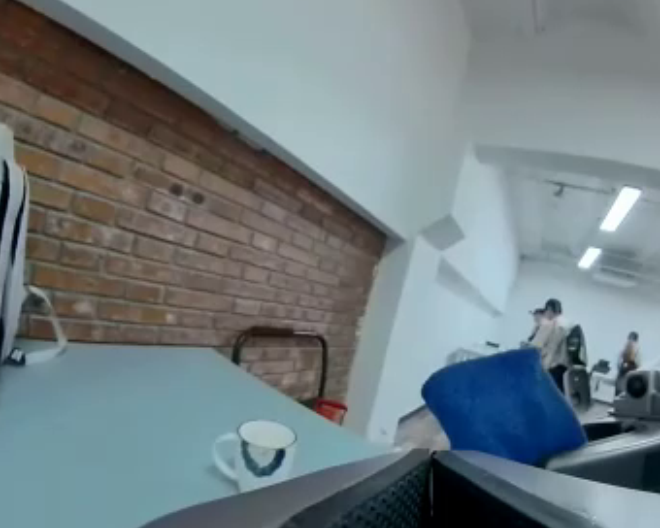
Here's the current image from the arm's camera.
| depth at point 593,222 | 3.12m |
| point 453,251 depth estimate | 2.24m |
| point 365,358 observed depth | 1.66m |
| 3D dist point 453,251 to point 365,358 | 1.18m |
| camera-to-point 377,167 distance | 1.33m |
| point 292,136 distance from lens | 0.97m |
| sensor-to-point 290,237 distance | 1.23m |
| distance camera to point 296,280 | 1.29m |
